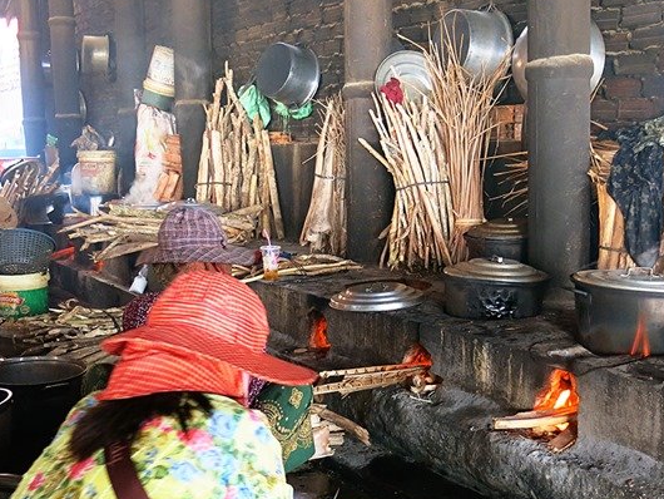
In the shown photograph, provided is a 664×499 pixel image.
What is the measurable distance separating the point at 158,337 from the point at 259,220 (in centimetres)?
674

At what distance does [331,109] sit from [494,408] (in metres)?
4.32

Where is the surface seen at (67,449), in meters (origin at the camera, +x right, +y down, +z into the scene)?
(-0.61, 0.46, 1.76)

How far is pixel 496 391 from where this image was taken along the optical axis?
407 cm

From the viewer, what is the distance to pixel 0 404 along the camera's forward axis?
4092mm

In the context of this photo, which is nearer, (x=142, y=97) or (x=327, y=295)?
(x=327, y=295)

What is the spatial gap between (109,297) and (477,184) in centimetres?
466

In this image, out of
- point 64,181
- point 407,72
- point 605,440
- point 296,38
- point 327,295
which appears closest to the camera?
point 605,440

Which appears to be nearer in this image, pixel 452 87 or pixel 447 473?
pixel 447 473

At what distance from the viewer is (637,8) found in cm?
519

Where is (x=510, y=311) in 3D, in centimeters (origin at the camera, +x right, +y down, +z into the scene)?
(107, 37, 443)

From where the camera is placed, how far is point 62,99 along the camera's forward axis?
13.7 m

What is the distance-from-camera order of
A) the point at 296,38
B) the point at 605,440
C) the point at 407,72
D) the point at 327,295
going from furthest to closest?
1. the point at 296,38
2. the point at 407,72
3. the point at 327,295
4. the point at 605,440

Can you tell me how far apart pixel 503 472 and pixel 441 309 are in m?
1.29

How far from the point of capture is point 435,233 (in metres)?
6.00

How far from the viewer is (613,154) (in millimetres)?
4574

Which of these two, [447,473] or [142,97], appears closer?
[447,473]

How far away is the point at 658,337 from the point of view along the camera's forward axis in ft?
11.5

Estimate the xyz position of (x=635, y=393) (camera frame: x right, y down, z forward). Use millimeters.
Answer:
(1352, 638, 3258)

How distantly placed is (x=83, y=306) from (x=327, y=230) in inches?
115

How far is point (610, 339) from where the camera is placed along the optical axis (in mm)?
3570

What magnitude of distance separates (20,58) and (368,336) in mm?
13005

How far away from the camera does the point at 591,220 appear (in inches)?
198
